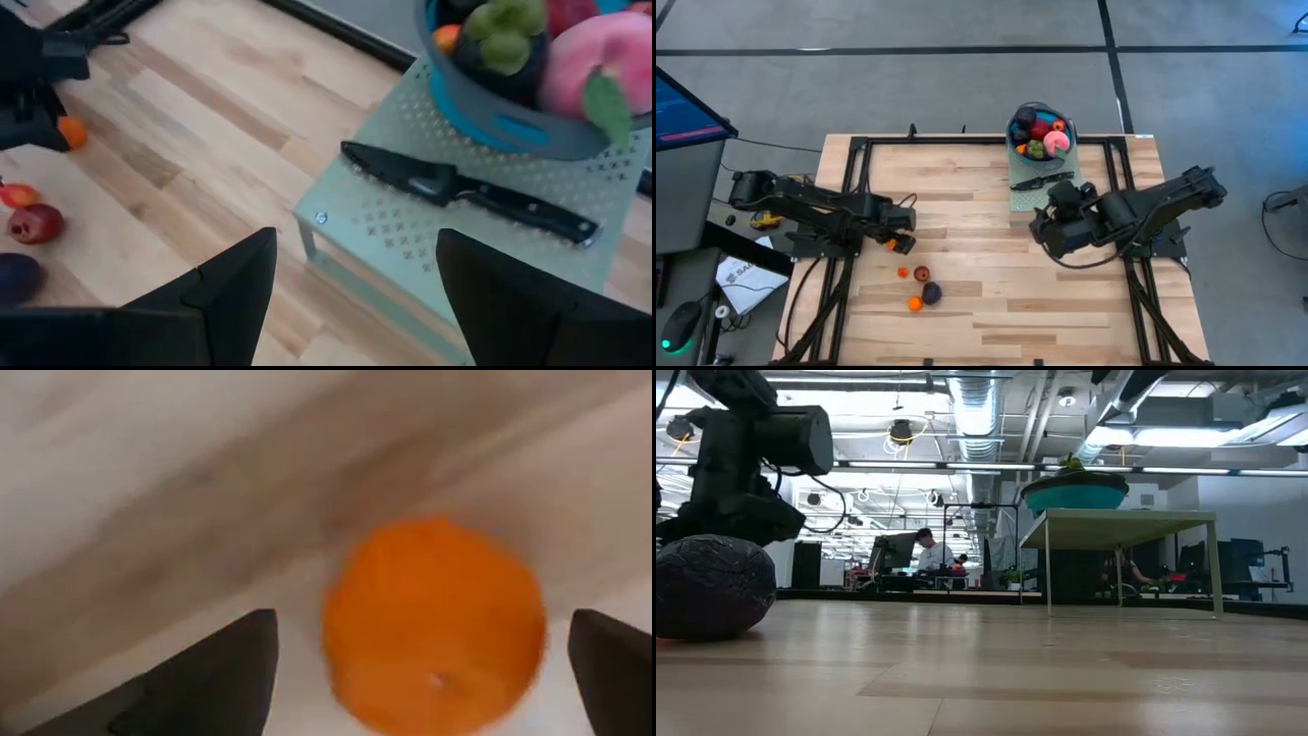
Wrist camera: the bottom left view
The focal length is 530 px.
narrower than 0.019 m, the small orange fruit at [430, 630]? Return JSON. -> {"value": false}
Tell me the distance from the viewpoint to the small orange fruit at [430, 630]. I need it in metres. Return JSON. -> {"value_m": 0.090}
